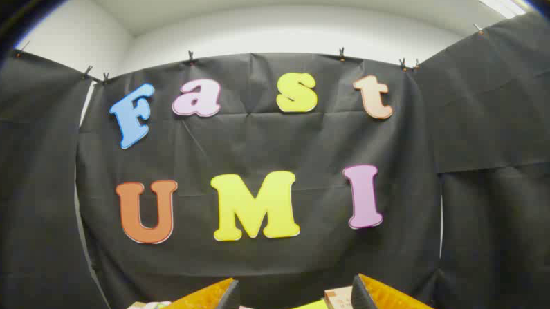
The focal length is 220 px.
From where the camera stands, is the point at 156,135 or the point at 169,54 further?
the point at 169,54

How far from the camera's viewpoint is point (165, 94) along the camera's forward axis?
39.02 inches

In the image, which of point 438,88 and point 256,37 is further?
point 256,37

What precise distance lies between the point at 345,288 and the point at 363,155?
66.2 centimetres

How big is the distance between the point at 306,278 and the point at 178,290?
56.6cm

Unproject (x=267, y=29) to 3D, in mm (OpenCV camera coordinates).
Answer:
(-81, -1043, 1347)

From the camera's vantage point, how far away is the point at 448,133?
2.839 ft

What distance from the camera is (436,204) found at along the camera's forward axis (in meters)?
0.867

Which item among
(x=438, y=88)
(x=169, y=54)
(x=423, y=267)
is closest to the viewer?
(x=423, y=267)

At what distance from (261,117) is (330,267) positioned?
801 mm

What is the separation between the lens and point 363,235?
2.748 feet

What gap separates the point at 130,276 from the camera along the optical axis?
27.86 inches

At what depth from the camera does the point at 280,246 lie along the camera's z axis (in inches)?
31.73

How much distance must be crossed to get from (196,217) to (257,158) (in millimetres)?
373

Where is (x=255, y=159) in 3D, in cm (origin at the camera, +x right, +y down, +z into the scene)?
(-8.0, 2.2, 91.8)

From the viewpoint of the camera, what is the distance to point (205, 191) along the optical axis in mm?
863

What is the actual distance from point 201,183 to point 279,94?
575mm

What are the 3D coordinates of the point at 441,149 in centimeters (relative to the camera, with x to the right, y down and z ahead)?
(83.8, -7.1, 91.3)

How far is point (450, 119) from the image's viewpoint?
856mm

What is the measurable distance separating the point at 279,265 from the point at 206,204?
0.405 metres

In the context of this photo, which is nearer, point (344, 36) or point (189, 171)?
point (189, 171)

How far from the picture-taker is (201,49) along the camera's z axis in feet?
3.970

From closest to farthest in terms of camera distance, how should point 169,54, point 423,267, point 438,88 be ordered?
point 423,267 < point 438,88 < point 169,54
